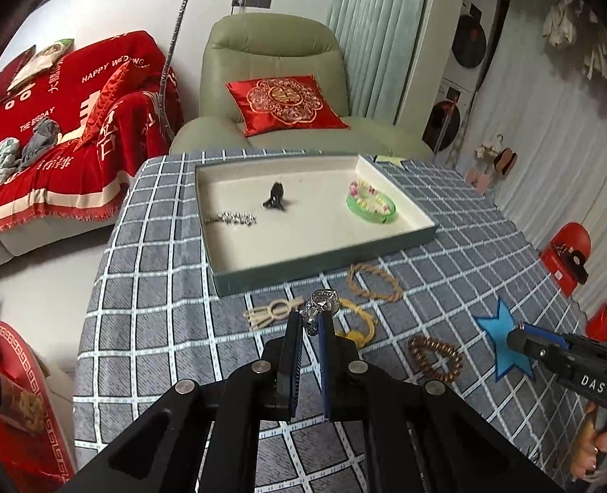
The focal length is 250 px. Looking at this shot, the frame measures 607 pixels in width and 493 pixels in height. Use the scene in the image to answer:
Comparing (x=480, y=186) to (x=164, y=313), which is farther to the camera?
(x=480, y=186)

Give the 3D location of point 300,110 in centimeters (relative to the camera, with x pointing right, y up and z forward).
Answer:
(-1.3, 52.4, 85.4)

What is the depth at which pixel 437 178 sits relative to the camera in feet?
1.676

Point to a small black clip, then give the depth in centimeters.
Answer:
(275, 197), 30.8 centimeters

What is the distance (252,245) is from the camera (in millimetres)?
267

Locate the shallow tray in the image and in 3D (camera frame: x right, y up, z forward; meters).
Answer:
[324,261], at (0.021, -0.015, 0.242)

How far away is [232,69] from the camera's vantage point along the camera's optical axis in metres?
0.909

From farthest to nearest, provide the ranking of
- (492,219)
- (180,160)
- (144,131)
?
(144,131), (492,219), (180,160)

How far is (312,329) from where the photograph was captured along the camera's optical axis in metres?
0.127

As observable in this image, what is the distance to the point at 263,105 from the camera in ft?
2.700

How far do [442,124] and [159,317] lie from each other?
1945 mm

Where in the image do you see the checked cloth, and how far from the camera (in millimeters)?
(156, 285), 215 millimeters

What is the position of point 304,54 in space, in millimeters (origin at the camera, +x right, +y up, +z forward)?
(-2, 1010, 1011)

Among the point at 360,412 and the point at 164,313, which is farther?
the point at 164,313

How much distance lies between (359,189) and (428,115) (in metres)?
1.302

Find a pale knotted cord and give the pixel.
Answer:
(268, 312)

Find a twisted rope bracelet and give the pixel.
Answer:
(375, 281)

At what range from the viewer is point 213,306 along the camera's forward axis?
0.690ft

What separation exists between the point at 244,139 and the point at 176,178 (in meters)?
0.437

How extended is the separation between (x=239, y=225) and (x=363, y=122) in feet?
3.213

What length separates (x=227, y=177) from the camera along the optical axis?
354 millimetres

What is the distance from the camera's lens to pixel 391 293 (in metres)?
0.247

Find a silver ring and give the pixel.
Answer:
(324,302)
